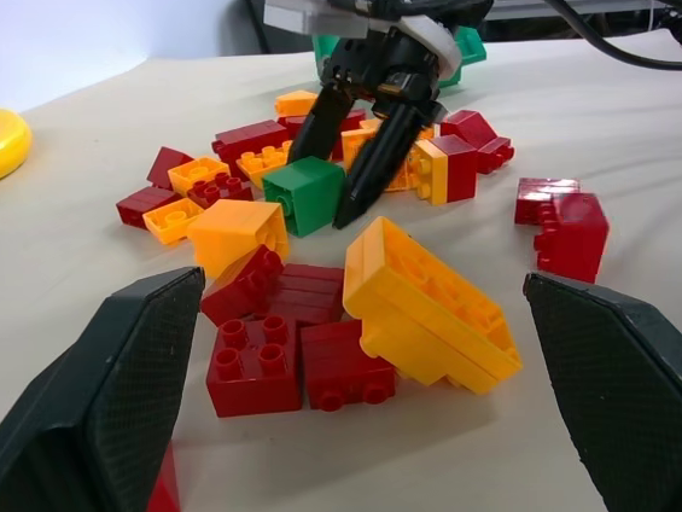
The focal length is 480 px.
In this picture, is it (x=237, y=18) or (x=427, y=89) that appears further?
(x=237, y=18)

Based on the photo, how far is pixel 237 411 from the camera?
0.175m

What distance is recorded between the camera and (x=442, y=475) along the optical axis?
0.492 ft

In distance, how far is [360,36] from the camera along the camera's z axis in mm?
238

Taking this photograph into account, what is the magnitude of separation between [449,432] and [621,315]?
0.103 m

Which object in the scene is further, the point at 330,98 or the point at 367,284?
the point at 330,98

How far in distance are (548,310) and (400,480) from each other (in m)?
0.085

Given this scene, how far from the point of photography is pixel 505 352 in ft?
0.531

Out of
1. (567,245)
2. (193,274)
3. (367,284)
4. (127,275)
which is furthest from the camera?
(127,275)

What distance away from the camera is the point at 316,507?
0.146 m

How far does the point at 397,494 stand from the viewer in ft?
0.479

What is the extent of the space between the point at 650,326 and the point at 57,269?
0.290m

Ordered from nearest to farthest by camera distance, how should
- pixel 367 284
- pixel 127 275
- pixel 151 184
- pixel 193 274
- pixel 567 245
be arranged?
pixel 193 274, pixel 367 284, pixel 567 245, pixel 127 275, pixel 151 184

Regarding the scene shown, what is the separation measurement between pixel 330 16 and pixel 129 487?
0.695 feet

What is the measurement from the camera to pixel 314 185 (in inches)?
10.26

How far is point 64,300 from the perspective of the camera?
0.246 m

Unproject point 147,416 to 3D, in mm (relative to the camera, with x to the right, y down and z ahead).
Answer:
(-29, 24, 71)

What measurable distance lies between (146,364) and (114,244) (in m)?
0.245

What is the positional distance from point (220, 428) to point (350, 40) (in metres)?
0.204

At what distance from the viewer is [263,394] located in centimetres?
17.0

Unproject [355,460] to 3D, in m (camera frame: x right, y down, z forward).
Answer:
(0.005, 0.068, 0.158)

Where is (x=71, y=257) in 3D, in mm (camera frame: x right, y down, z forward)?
(-161, 1, 281)
